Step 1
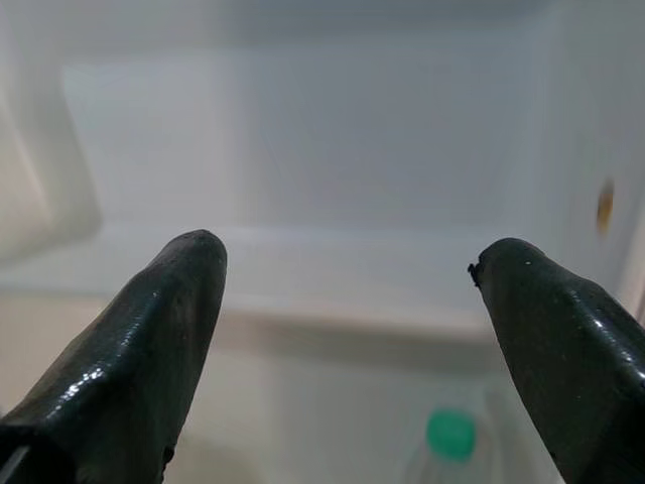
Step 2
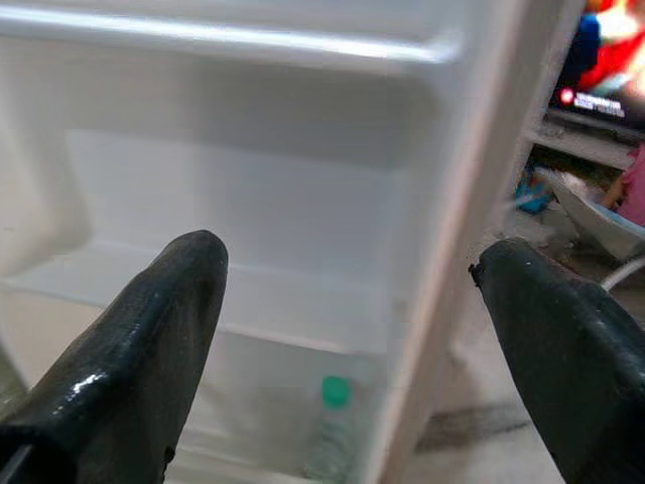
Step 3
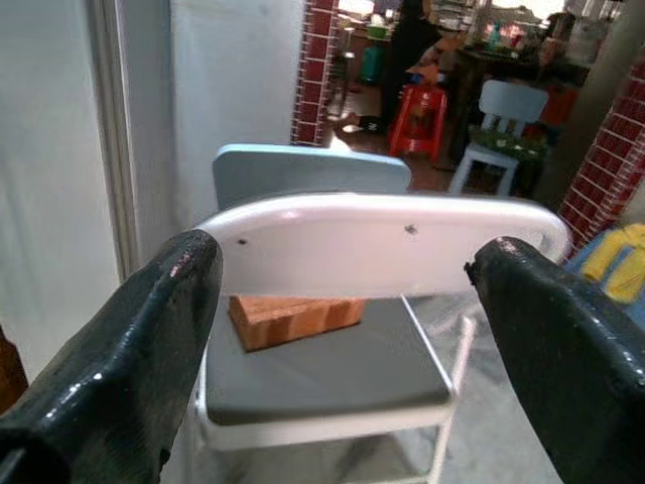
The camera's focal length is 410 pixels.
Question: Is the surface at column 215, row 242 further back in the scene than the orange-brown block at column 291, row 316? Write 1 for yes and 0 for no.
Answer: 0

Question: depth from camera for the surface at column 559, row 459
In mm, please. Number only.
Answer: 72

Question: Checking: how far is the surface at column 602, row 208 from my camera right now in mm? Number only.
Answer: 1202

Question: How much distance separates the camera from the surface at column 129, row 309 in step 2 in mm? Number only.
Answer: 65

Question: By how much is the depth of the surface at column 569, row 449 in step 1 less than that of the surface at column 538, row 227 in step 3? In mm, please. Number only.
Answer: 327

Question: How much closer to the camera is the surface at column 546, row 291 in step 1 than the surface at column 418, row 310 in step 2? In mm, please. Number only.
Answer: 180

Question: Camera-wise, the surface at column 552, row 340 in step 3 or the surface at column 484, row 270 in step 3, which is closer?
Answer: surface at column 552, row 340 in step 3

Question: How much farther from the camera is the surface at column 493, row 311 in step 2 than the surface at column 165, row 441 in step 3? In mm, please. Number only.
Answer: 27

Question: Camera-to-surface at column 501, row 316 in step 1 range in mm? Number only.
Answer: 89

